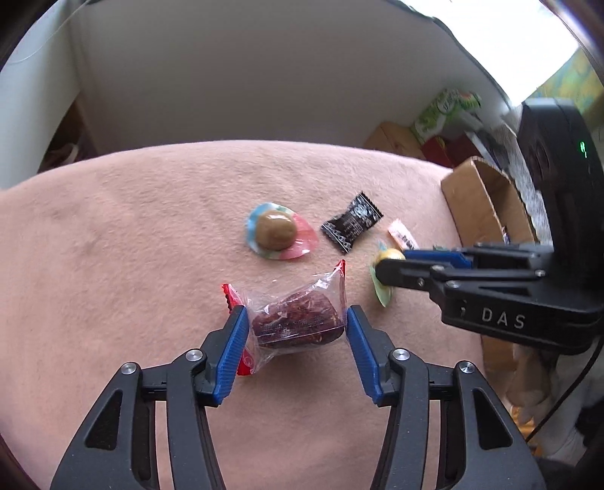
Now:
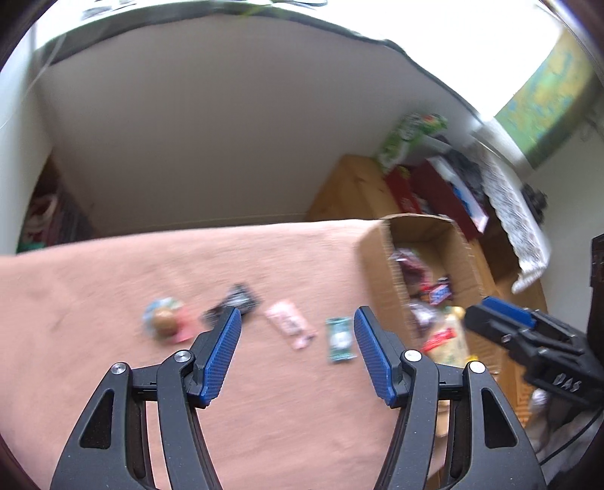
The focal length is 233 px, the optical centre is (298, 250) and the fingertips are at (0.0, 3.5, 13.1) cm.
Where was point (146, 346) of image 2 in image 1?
[244, 266]
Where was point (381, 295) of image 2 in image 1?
[473, 227]
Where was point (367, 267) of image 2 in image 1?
[452, 204]
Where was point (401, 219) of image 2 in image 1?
[478, 165]
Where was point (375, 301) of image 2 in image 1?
[460, 237]
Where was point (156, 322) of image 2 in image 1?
[271, 228]
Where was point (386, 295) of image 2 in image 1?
[476, 228]
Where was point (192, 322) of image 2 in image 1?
[312, 233]
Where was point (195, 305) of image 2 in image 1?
[311, 214]
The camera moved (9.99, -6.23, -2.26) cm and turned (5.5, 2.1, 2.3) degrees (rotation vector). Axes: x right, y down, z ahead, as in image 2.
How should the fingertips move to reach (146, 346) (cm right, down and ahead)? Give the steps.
Match in image 1: (244, 266)
Lens distortion: too large to triangulate
Depth ~ 16.7 cm
Right of the camera ~ -13.9 cm
Down from the camera ~ 8.8 cm
From the fingertips = (right, down, depth) - fingertips = (-13.9, 8.8, 16.7) - (0.0, 3.5, 13.1) = (-13.9, 5.3, 3.6) cm
Between the fingers? no
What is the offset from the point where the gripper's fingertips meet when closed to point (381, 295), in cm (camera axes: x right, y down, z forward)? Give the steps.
Match in image 1: (473, 227)
Lens distortion: too large to triangulate
Depth ~ 23.9 cm
Right of the camera ~ 9.1 cm
Down from the camera ~ 4.9 cm
From the fingertips = (right, down, depth) - fingertips = (9.1, 4.9, 23.9) - (0.0, 3.5, 13.1) = (9.1, 1.4, 10.8) cm
Between the fingers? no
